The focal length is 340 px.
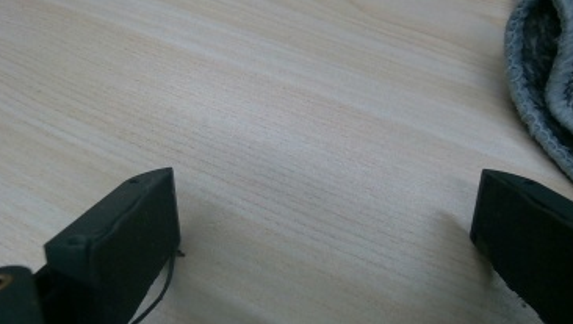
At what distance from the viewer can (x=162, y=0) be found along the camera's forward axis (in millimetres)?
152

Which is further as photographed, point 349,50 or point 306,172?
point 349,50

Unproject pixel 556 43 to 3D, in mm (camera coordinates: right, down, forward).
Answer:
(84, -37, 103)

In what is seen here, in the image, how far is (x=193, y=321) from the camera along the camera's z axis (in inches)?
3.51

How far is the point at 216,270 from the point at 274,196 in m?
0.03

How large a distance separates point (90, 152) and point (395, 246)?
103 millimetres

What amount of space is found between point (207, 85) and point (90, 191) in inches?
2.11

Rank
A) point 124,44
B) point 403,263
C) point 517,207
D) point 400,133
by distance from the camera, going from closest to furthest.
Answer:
point 517,207 < point 403,263 < point 400,133 < point 124,44

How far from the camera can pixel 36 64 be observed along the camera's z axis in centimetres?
13.5

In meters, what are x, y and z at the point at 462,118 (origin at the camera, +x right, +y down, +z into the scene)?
(0.062, -0.016, 0.118)

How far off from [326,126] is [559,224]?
72 millimetres

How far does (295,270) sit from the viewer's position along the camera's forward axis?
95 millimetres

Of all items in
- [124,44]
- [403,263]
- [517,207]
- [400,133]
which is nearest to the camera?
[517,207]

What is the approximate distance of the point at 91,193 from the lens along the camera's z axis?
0.11 meters

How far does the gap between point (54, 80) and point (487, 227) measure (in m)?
0.15

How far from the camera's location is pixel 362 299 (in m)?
0.09

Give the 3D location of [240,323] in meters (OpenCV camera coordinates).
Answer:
(-0.012, 0.042, 0.089)

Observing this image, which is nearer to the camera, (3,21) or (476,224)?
(476,224)

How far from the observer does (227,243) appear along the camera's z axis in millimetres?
99

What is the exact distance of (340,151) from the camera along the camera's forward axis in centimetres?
11.3

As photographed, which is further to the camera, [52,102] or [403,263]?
[52,102]

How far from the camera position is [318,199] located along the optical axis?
10.5 centimetres

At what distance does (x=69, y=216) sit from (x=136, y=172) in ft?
0.07
